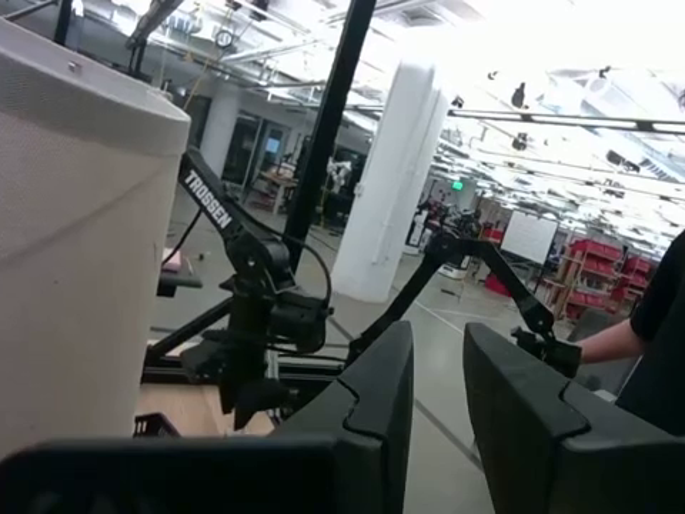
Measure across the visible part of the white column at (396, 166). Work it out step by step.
Actual span ≈ 190.2 cm
Endpoints: (354, 297), (430, 62)
Span in the image = √((430 − 354)² + (297 − 62)²) = 247 px
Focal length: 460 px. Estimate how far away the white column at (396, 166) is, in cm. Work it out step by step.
Distance = focal length × actual span / span in the image = 460 × 190.2 / 247 = 354.2 cm
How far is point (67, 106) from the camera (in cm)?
13.6
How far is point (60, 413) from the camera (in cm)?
18.3
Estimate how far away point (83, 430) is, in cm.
19.9
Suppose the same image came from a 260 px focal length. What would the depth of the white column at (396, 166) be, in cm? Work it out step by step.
Distance = focal length × actual span / span in the image = 260 × 190.2 / 247 = 200.2 cm
